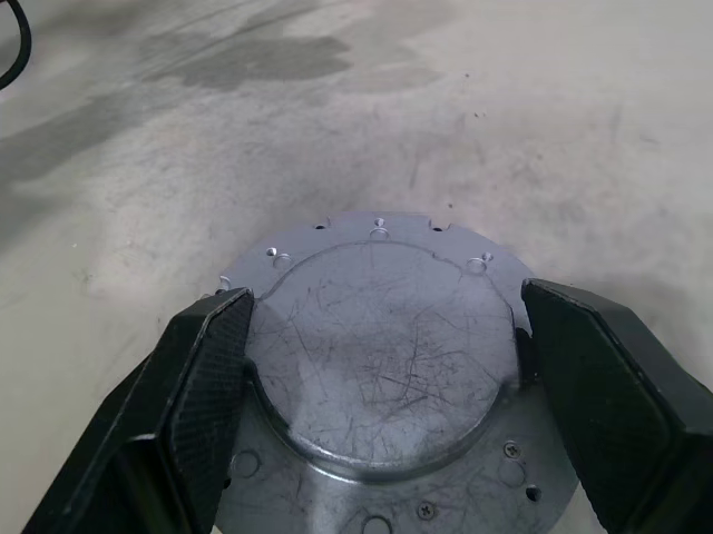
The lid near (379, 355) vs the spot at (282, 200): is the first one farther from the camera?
no
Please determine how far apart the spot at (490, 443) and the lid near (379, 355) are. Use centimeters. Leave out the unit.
2.7
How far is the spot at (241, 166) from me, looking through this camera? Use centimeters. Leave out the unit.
22.0
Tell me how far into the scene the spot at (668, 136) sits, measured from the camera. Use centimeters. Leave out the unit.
17.1
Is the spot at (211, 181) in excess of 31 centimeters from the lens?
no
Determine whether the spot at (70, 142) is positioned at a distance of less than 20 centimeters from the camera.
no
